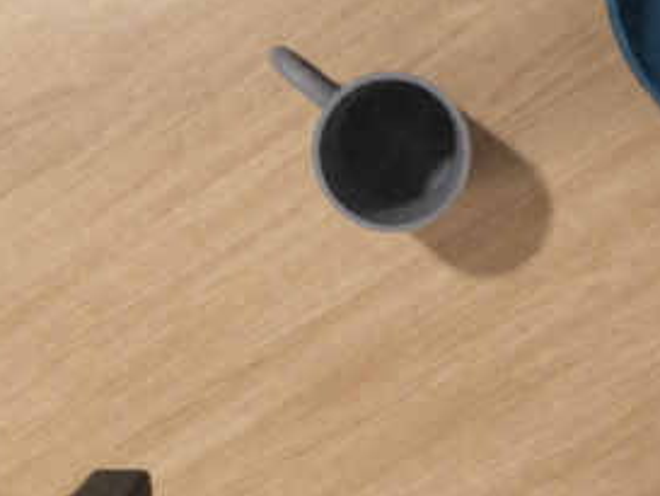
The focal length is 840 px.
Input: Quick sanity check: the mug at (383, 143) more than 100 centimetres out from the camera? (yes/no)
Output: No.
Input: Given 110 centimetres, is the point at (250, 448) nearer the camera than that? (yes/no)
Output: Yes.
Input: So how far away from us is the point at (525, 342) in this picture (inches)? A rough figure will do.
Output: 18 inches.
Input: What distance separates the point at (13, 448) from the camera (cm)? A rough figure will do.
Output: 50 centimetres.
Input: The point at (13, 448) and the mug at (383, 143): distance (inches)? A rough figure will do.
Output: 11 inches.
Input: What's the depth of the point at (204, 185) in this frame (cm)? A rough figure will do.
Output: 46 centimetres.
